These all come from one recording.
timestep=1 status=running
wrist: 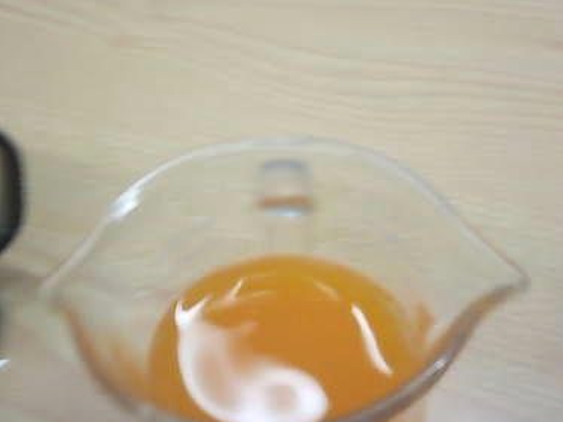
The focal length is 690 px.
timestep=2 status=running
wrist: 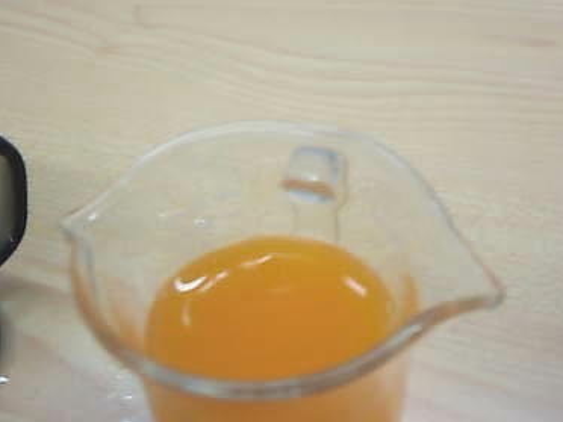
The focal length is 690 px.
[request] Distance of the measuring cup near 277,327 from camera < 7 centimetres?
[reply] no
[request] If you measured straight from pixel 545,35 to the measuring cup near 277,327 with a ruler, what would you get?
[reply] roughly 18.8 centimetres
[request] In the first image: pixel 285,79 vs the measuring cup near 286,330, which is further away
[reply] Probably pixel 285,79.
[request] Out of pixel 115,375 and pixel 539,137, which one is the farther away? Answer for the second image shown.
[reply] Pixel 539,137 is deeper.
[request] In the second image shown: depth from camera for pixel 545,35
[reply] The depth is 26.4 centimetres.
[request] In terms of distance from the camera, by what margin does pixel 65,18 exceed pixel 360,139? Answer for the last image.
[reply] The gap is 7.1 centimetres.
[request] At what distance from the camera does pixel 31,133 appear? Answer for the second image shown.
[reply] It's roughly 23.6 centimetres from the lens.
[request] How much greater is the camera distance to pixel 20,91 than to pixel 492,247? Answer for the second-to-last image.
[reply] My estimate is 7.0 centimetres.
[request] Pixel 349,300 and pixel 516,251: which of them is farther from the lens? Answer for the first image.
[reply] Pixel 516,251.
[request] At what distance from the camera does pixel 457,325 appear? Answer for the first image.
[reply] Estimated at 15.9 centimetres.
